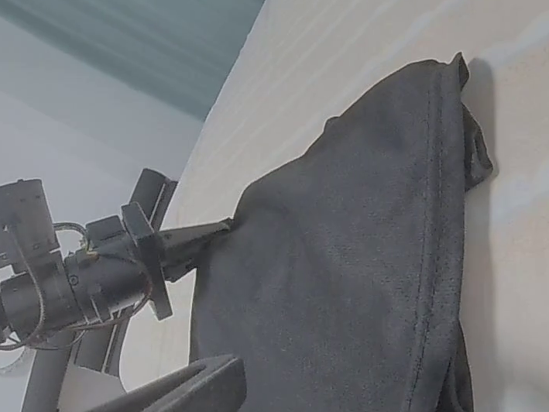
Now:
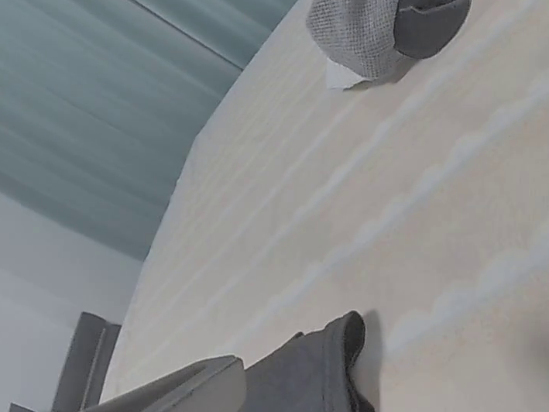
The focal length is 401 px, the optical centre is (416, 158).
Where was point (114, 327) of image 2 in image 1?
[173, 180]
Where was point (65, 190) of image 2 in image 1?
[136, 51]
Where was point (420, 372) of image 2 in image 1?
out of view
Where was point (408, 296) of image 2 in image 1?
[540, 0]
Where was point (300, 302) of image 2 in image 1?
[405, 53]
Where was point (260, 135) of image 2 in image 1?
out of view
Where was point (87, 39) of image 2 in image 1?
out of view
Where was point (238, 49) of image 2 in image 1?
out of view
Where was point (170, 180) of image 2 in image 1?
[241, 43]
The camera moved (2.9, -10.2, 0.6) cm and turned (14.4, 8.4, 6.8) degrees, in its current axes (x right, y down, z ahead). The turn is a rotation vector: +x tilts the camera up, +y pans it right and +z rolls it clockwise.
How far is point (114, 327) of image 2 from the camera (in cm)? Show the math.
In image 1: (173, 180)
Lens distortion: too large to triangulate
Estimated depth ≈ 188.2 cm
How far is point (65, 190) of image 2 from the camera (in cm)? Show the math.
In image 1: (136, 51)
Lens distortion: too large to triangulate
Estimated depth ≈ 178.6 cm
